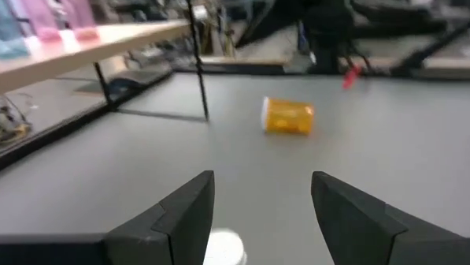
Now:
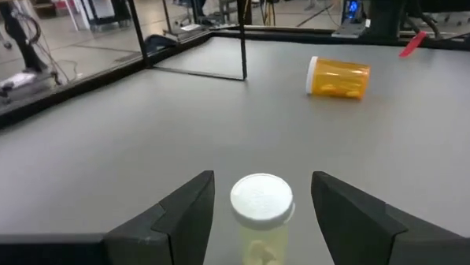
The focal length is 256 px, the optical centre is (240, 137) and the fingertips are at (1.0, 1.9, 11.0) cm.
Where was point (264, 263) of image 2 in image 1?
out of view
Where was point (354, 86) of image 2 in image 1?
[303, 121]
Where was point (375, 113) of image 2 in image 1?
[322, 146]
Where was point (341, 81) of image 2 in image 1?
[291, 117]
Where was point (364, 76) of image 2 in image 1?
[310, 114]
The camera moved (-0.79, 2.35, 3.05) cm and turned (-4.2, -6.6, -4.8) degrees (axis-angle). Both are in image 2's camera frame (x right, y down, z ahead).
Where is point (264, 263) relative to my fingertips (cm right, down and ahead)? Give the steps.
Match in image 1: out of view, so can't triangulate
Depth ≈ 12.0 cm
Right of the camera = (x − centre x) × depth ÷ focal length = (264 − 240) × 12.0 ÷ 256 = 1.1 cm
Down from the camera = (y − centre y) × depth ÷ focal length = (263 − 137) × 12.0 ÷ 256 = 5.9 cm
From the fingertips = (right, down, depth) − fingertips = (1.1, 5.9, 12.0) − (1.0, 1.9, 11.0) = (0.1, 4.0, 1.0) cm
Would closing now pinch that exact spot? no
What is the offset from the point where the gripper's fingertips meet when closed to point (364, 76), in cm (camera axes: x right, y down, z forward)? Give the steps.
Match in image 1: (310, 114)
Lens distortion: small
With the camera's turn undone = (310, 114) rotated by (4.2, 6.6, 4.8) degrees = (346, 101)
Parallax in y = 101 − 76 = 25 px
Pixels from centre = 101 − 137 = -36 px
Depth = (focal length × move down − pixels from centre × move ahead) ÷ parallax = (256 × 2.35 − (-36) × 3.05) ÷ 25 = (601.6 − (-109.8)) ÷ 25 = 711.4 ÷ 25 = 28.5 cm
Right of the camera = (x − centre x) × depth ÷ focal length = (364 − 240) × 28.5 ÷ 256 = 13.8 cm
Down from the camera = (y − centre y) × depth ÷ focal length = (76 − 137) × 28.5 ÷ 256 = -6.8 cm
From the fingertips = (right, down, depth) − fingertips = (13.8, -6.8, 28.5) − (1.0, 1.9, 11.0) = (12.8, -8.7, 17.5) cm
Would closing now pinch that exact spot? no
